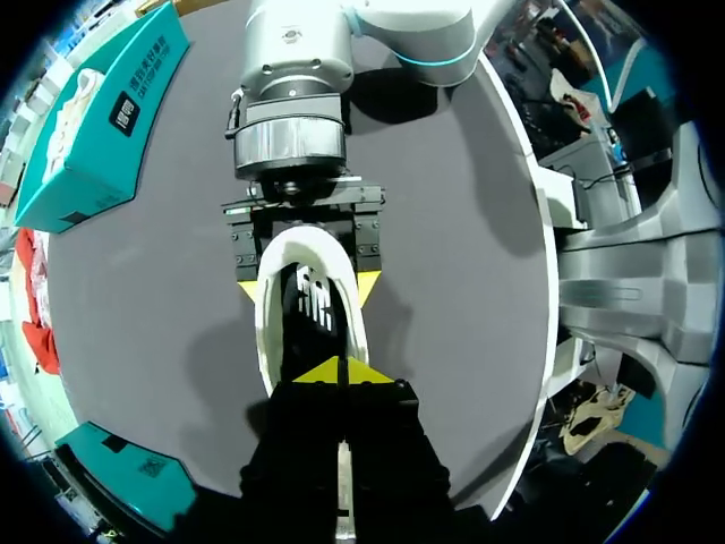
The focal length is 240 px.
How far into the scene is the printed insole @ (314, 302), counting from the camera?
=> 20.5 cm
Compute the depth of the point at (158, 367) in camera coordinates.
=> 21.6 cm
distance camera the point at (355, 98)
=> 26.5 cm
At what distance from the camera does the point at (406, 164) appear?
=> 26.8 cm
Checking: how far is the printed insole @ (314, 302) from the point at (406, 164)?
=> 19.4 cm
